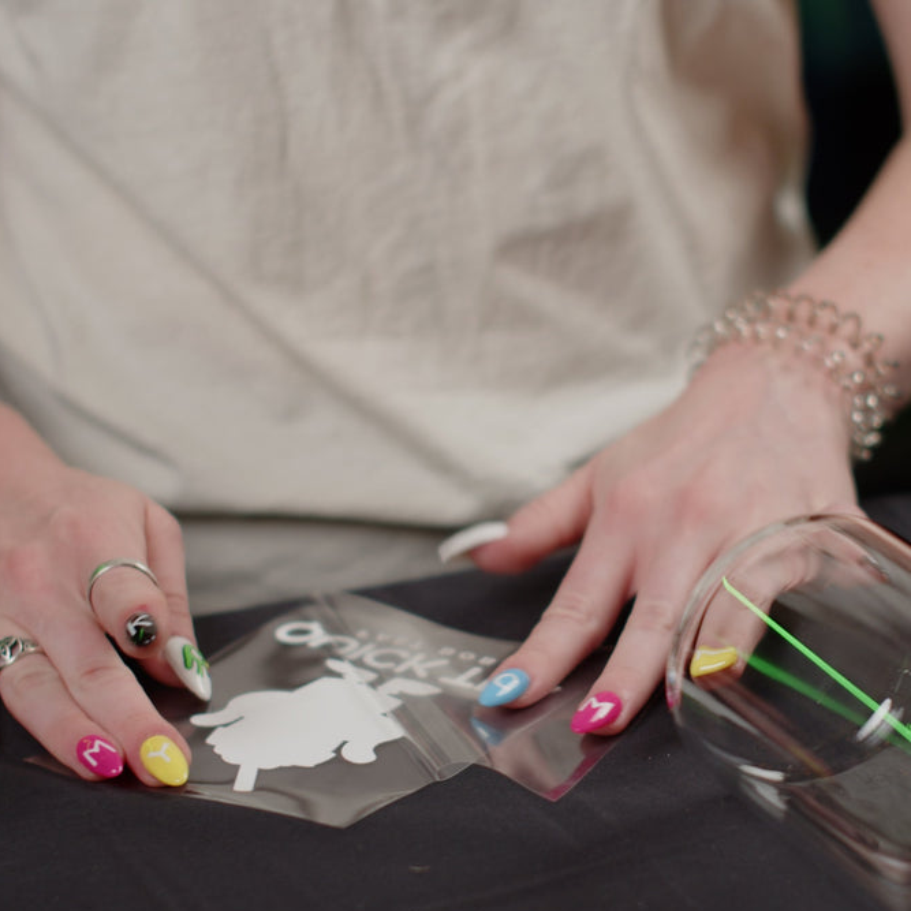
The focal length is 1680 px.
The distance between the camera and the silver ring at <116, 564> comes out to five hundred twenty-three millimetres.
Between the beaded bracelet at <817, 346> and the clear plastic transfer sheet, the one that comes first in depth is the clear plastic transfer sheet.
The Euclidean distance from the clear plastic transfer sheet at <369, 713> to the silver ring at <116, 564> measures ninety-three millimetres.
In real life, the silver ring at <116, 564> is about nineteen millimetres long.
